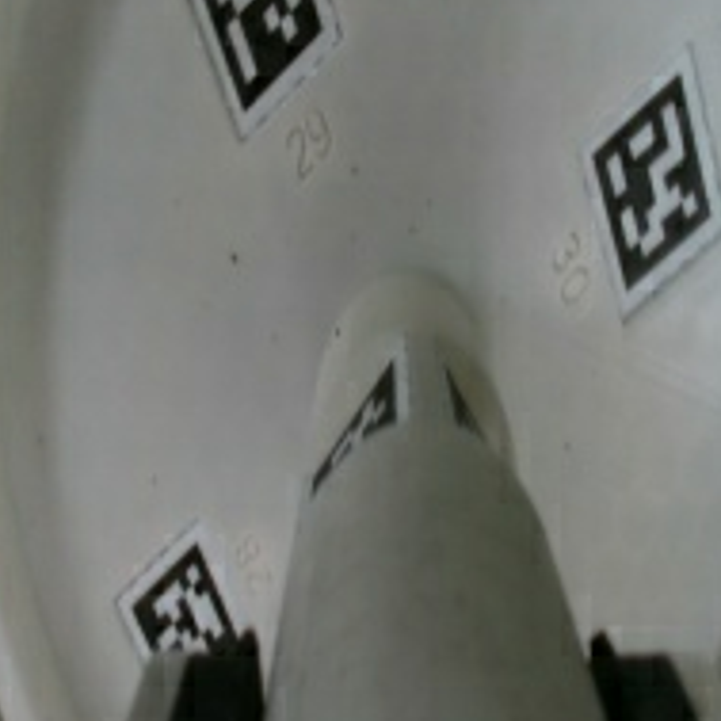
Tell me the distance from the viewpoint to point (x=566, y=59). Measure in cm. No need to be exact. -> ~13cm.
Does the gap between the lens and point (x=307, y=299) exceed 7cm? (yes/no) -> Yes.
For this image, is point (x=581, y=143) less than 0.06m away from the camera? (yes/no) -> No.
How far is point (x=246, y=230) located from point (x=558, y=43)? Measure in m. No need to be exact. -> ~0.07m.
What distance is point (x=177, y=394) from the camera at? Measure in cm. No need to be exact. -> ~14cm.
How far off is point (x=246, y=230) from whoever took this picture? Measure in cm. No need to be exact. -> ~14cm.
